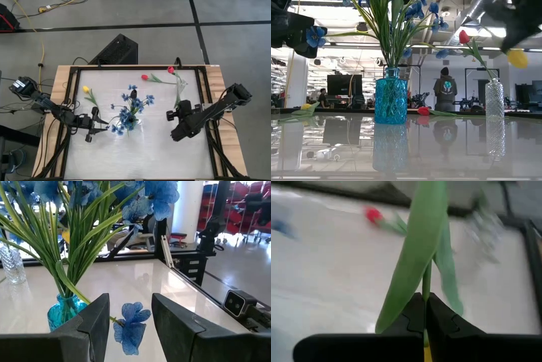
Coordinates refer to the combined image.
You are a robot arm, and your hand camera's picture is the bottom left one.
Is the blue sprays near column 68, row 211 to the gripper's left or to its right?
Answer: Confirmed: left.
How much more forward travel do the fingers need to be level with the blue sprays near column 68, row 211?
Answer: I'd say 8.6 centimeters.
